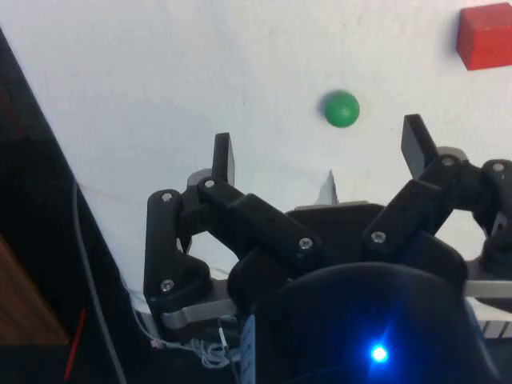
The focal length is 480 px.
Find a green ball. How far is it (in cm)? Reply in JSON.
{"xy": [341, 108], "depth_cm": 58.3}
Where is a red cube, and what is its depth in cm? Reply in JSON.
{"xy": [485, 38], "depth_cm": 50.1}
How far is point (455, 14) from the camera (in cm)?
53.5
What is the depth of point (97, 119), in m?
0.641
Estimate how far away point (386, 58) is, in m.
0.573
